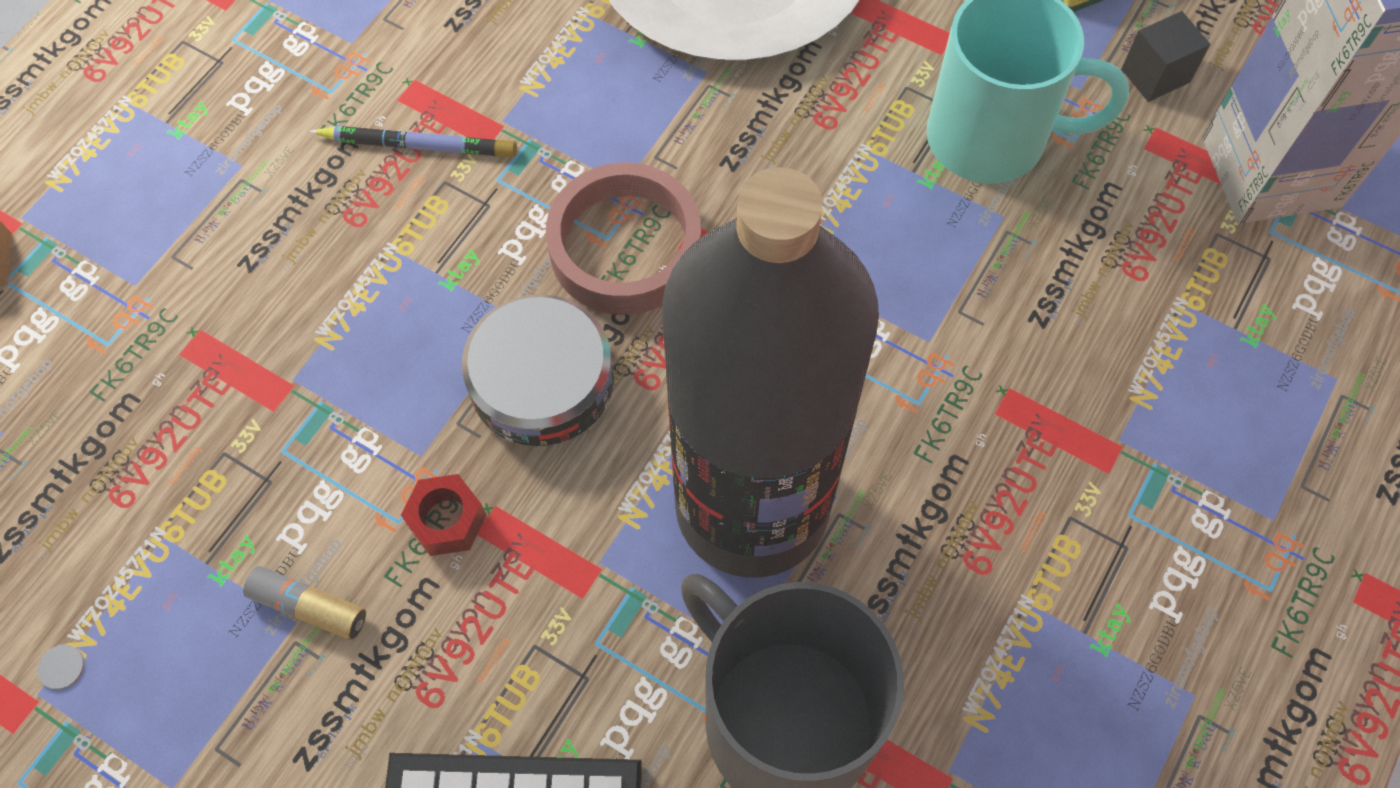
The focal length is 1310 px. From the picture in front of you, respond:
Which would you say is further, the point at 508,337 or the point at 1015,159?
the point at 1015,159

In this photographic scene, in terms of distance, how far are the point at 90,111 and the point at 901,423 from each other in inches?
22.14

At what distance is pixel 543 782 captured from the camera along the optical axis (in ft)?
2.18

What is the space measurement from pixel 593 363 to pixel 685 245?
0.10 m

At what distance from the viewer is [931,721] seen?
2.273 ft

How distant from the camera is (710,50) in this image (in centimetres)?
85.5

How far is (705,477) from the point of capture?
1.997ft

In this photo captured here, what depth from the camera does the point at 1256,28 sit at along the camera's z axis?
34.70 inches

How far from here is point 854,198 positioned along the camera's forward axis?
2.715ft

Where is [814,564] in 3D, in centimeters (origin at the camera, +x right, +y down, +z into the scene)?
(6.4, 9.5, 72.9)

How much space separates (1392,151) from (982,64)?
0.882 feet

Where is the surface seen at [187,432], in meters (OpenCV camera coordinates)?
(-0.298, 0.022, 0.764)

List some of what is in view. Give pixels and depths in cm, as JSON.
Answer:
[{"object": "battery", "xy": [304, 602], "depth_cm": 70.3}, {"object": "can", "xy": [538, 370], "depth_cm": 74.0}]

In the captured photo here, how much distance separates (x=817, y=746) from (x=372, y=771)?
9.14 inches

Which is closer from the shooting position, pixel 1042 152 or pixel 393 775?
pixel 393 775

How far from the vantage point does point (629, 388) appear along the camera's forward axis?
0.77m

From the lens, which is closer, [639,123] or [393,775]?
[393,775]

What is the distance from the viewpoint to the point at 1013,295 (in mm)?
798
